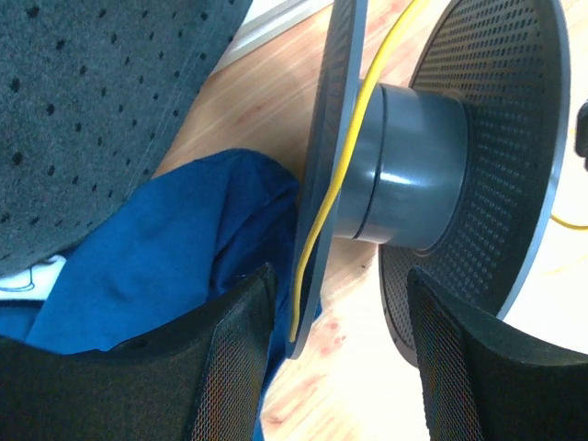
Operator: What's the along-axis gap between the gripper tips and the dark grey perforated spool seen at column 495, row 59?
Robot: 7.2 centimeters.
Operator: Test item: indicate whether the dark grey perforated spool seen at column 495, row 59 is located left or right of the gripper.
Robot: Right.
